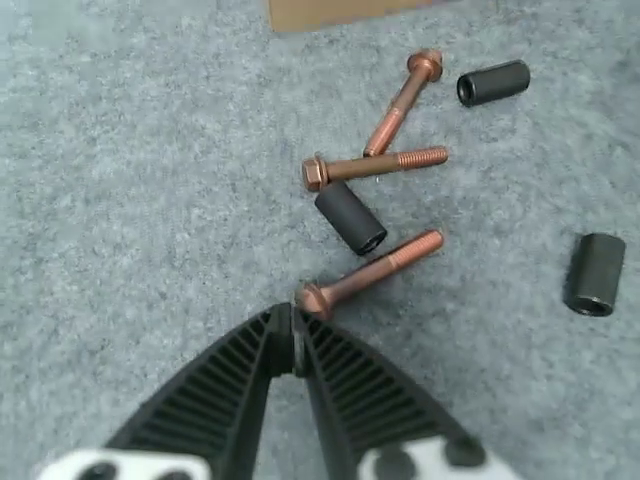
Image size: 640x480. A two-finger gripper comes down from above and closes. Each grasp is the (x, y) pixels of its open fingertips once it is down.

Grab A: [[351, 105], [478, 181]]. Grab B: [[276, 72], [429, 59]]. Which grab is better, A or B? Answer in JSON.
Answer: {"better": "A", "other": "slips"}

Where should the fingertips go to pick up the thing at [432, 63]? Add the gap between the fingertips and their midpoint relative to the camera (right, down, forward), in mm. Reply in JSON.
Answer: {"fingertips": [[287, 177], [460, 158]], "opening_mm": 90, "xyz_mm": [29, -37, 231]}

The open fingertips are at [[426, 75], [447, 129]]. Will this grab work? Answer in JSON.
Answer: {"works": false, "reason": "misses"}

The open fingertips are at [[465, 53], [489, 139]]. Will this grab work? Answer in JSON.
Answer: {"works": true}

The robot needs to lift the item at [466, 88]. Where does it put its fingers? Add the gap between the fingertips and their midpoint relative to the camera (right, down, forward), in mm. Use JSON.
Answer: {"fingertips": [[477, 66], [503, 118]], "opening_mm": 39, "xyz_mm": [96, -83, 252]}

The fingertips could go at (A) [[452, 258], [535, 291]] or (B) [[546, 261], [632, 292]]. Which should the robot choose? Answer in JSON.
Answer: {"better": "B", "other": "misses"}

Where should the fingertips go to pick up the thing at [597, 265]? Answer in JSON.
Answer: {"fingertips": [[544, 261], [634, 292]]}

